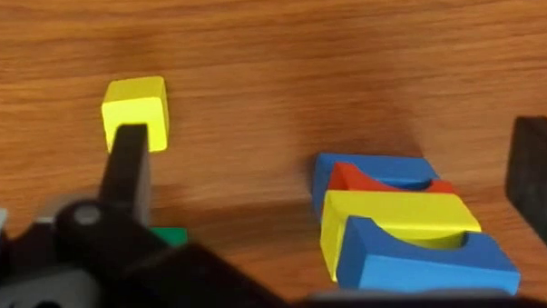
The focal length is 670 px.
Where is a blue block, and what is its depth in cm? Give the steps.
Position in the image: (386, 263)
Endpoints: (341, 251), (516, 269)
Span in pixels = sqrt((516 - 341)^2 + (269 - 251)^2) = 176 px
Real span ≈ 6.7 cm
Depth = focal length * real span / span in pixels = 670 * 6.7 / 176 = 25.5 cm
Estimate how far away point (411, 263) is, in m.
0.259
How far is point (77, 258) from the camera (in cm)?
10.6
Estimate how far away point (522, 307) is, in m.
0.094
